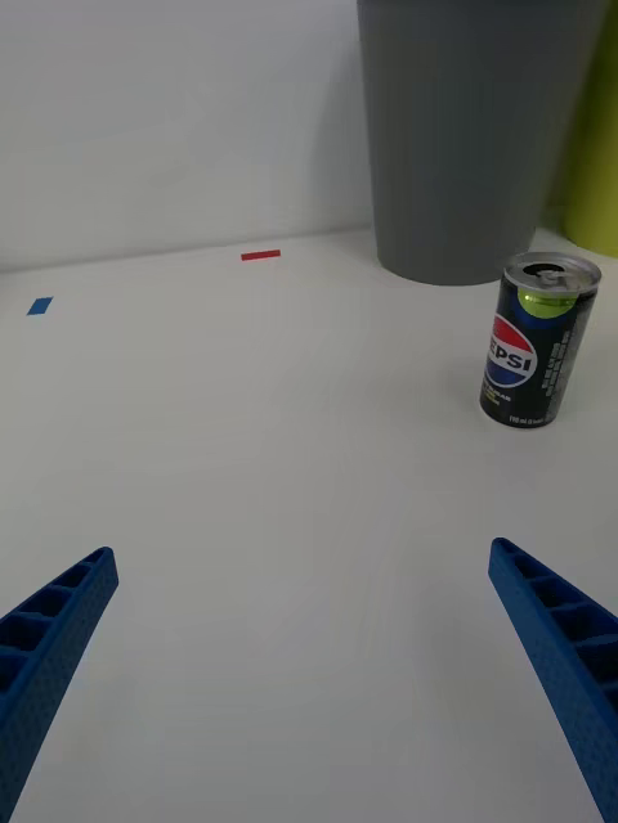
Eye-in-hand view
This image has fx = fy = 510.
What does the can measure lengthwise? No need to be exact. -> 111 mm.
Of the two, the can and the gray bin, which is closest to the camera? -> The can.
Measured side to side, is the can larger than 20 mm? -> Yes.
